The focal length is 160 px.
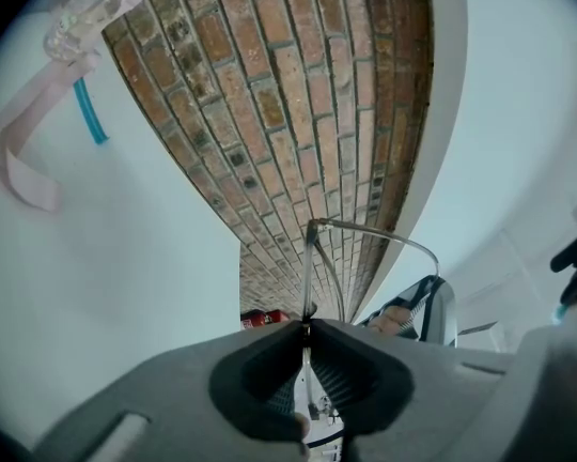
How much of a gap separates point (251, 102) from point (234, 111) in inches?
1.66

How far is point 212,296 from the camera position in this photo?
38.5cm

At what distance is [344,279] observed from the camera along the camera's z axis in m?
1.22

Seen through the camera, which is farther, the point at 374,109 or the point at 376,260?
the point at 376,260

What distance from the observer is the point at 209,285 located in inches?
15.46

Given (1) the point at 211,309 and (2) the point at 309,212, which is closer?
(1) the point at 211,309

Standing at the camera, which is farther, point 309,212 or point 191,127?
point 309,212

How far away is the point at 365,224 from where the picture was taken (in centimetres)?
70.3

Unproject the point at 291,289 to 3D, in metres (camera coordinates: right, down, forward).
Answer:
(0.014, 0.414, 1.100)

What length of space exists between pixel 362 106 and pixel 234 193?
1.379ft

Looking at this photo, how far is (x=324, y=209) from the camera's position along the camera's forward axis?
1.924ft

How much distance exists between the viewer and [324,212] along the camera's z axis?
60.0cm

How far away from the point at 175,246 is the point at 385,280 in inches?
48.47

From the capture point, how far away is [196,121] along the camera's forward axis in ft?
1.01

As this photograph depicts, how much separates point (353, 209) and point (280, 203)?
0.977 ft

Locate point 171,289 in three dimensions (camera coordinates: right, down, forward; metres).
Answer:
(-0.234, 0.110, 0.276)

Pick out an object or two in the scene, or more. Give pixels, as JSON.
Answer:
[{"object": "glasses", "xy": [308, 267]}]

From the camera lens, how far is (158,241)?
277 mm
